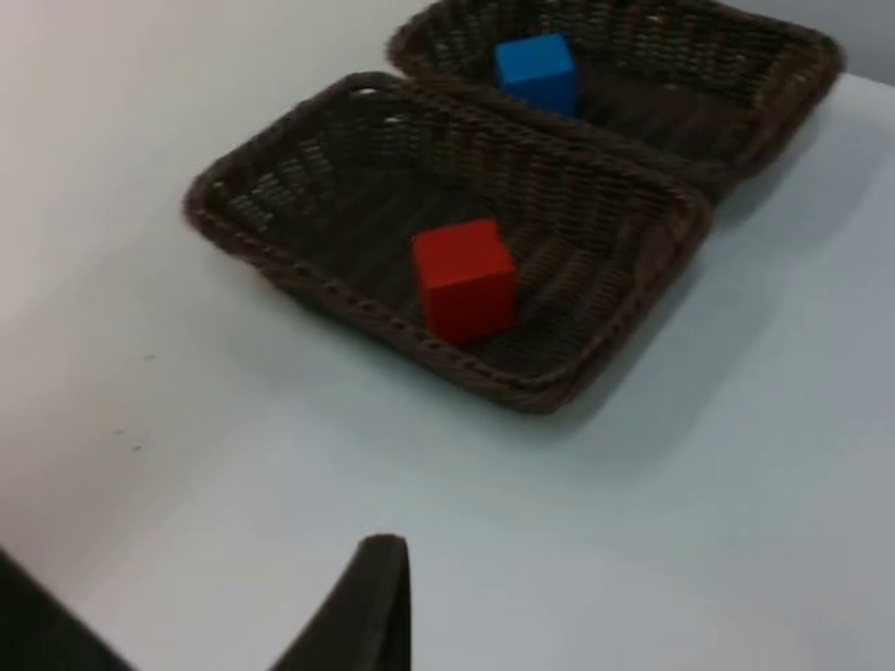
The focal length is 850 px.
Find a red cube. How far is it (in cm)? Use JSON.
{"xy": [462, 277], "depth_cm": 47.6}
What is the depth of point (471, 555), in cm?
43.2
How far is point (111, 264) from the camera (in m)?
0.591
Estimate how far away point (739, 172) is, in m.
0.522
